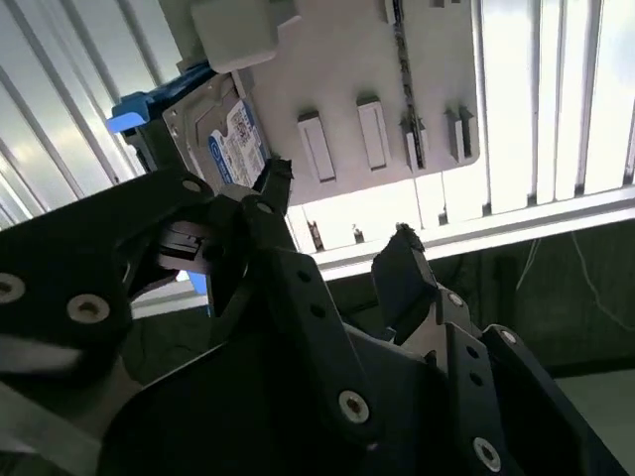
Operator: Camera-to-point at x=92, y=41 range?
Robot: The point at x=92, y=41 sits about 11.5 inches away.
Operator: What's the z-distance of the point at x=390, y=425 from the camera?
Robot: 2.7 inches, roughly.
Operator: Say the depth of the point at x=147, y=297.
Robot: That's 16.8 inches.
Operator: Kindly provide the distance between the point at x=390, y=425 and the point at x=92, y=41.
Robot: About 13.4 inches.
